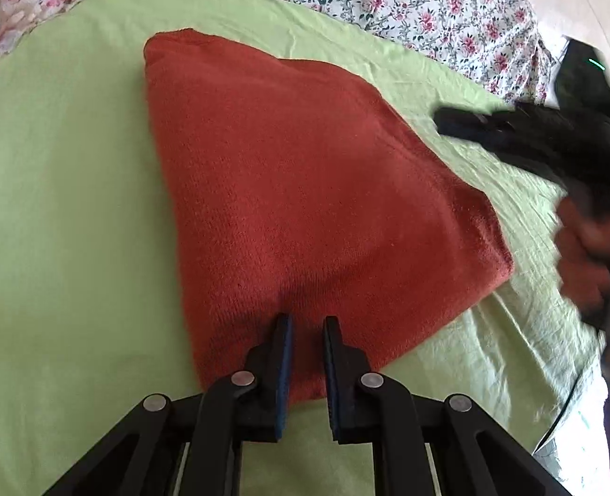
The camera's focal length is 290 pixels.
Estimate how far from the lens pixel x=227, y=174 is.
0.148m or so.
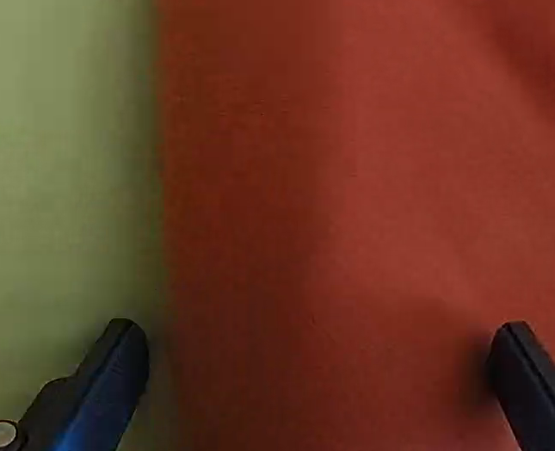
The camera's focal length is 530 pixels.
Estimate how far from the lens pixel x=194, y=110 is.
0.120m or so.
